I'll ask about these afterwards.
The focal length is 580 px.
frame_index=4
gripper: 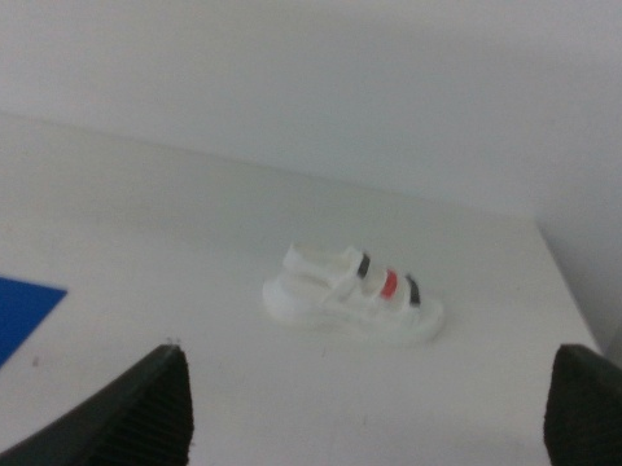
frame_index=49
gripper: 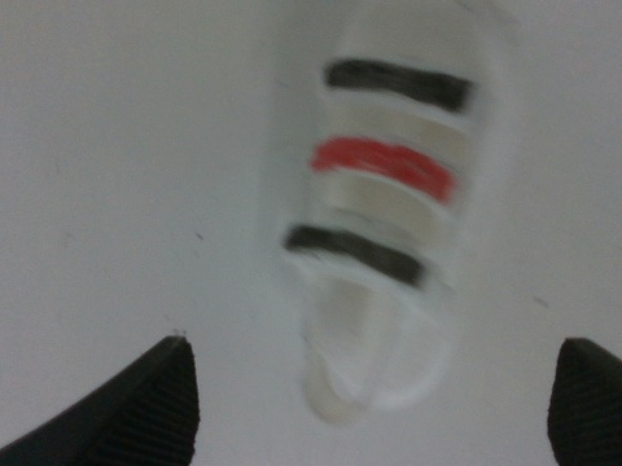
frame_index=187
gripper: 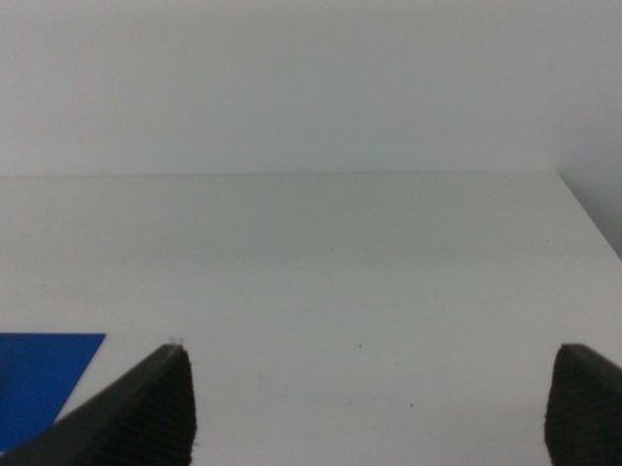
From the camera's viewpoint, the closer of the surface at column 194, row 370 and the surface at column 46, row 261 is the surface at column 194, row 370.
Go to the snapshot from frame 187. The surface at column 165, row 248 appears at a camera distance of 51.5 centimeters.
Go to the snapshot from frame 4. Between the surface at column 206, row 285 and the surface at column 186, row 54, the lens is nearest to the surface at column 206, row 285.
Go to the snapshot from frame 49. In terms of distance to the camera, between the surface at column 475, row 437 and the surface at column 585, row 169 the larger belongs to the surface at column 475, row 437.
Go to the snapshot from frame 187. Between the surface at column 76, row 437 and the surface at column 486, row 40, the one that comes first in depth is the surface at column 76, row 437.
